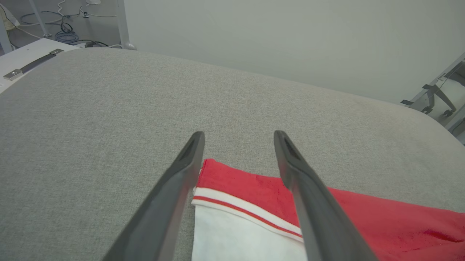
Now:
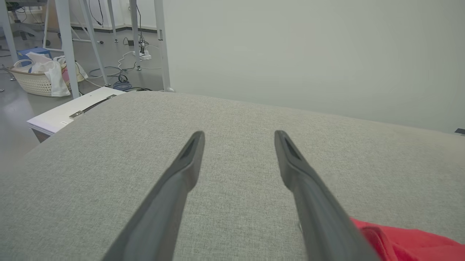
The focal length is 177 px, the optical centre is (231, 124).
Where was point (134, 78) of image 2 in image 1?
[81, 28]
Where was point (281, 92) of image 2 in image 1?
[255, 57]
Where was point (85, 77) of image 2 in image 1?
[16, 24]
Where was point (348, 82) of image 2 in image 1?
[319, 50]
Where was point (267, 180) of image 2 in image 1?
[246, 150]
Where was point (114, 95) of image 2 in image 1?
[59, 49]
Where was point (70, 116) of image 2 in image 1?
[5, 76]
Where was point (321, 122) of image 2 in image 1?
[294, 92]
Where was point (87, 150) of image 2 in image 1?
[38, 122]
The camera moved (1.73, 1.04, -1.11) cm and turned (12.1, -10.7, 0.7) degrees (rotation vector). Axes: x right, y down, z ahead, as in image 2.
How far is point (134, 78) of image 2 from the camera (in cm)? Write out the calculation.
In image 1: (81, 28)
Lens distortion: too large to triangulate
Estimated depth ≈ 137.4 cm
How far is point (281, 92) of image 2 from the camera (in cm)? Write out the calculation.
In image 1: (255, 57)
Lens distortion: small
Without the rotation = (255, 57) rotated by (-12.1, 10.7, -0.7) degrees = (287, 95)
Disparity in x = 287 − 281 = 6 px, too small to triangulate
Estimated depth ≈ 65.2 cm
